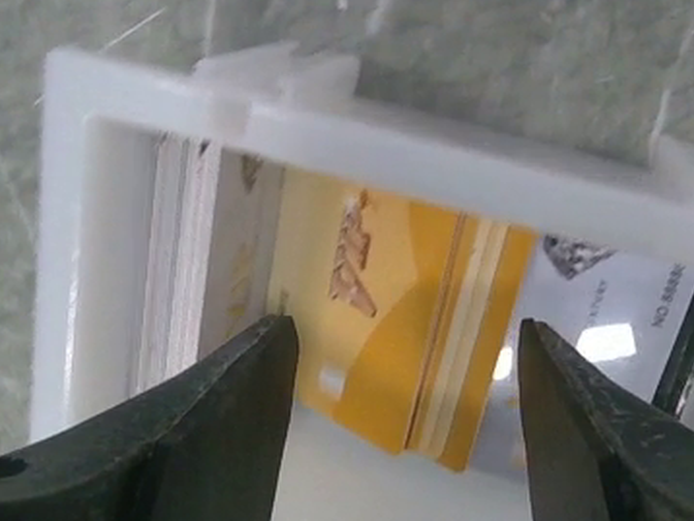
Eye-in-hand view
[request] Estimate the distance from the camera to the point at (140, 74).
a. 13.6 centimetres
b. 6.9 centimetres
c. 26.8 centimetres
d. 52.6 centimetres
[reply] a. 13.6 centimetres
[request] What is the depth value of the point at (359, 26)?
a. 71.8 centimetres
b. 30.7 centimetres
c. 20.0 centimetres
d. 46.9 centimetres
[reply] c. 20.0 centimetres
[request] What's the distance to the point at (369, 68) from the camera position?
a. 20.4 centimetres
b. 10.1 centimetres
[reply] a. 20.4 centimetres
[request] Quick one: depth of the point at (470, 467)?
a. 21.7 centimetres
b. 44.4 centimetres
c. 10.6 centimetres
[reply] a. 21.7 centimetres
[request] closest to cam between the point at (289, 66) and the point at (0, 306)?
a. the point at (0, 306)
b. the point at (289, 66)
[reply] b. the point at (289, 66)
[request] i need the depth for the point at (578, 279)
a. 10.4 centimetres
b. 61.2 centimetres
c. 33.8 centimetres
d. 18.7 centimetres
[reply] d. 18.7 centimetres
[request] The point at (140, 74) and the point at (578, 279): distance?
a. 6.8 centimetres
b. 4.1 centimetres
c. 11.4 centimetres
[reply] c. 11.4 centimetres
